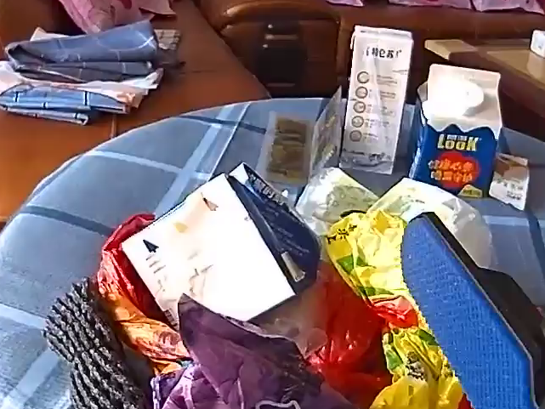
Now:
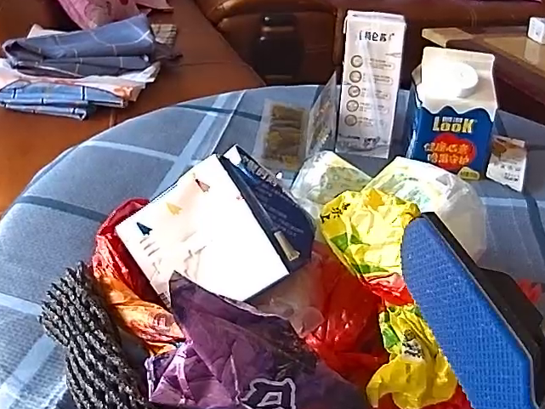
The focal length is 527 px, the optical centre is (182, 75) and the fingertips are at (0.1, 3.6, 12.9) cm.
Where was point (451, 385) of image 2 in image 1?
[452, 407]
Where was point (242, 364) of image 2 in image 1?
[249, 386]
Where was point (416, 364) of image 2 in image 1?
[419, 387]
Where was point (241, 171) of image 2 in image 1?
[248, 190]
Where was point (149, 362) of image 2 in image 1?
[155, 382]
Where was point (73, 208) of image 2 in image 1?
[77, 220]
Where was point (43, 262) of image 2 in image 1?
[46, 273]
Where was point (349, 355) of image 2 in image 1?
[352, 374]
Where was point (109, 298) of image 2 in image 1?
[114, 314]
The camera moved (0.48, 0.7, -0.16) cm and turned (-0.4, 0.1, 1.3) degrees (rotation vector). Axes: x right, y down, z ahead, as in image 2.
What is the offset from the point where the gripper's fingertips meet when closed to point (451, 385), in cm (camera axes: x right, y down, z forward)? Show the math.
Match in image 1: (452, 407)
Lens distortion: too large to triangulate
Depth by eye ~ 17.3 cm
Right of the camera ~ 11.4 cm
Down from the camera ~ 13.2 cm
From the fingertips = (right, down, depth) - fingertips = (11.4, 13.2, 17.3) - (0.1, 3.6, 12.9) = (11.3, 9.6, 4.4) cm
If I closed now, would that point be between the fingertips? no
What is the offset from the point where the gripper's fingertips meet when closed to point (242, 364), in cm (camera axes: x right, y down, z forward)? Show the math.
Match in image 1: (249, 386)
Lens distortion: too large to triangulate
Depth by eye ~ 16.8 cm
Right of the camera ~ 2.2 cm
Down from the camera ~ 10.4 cm
From the fingertips = (right, down, depth) - fingertips = (2.2, 10.4, 16.8) - (0.1, 3.6, 12.9) = (2.1, 6.8, 3.9) cm
If I closed now, would that point be between the fingertips? no
